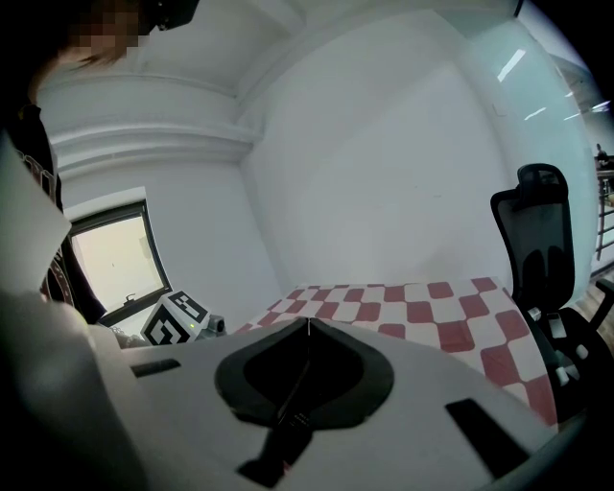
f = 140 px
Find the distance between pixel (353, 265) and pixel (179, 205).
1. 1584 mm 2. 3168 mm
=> 1
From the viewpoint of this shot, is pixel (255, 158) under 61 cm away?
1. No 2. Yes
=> 1
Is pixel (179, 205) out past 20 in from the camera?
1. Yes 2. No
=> 1
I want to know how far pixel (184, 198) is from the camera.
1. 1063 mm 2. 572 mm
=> 1
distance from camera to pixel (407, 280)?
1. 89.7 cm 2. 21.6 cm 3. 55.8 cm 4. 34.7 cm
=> 1
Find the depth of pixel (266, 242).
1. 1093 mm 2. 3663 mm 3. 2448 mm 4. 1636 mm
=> 4
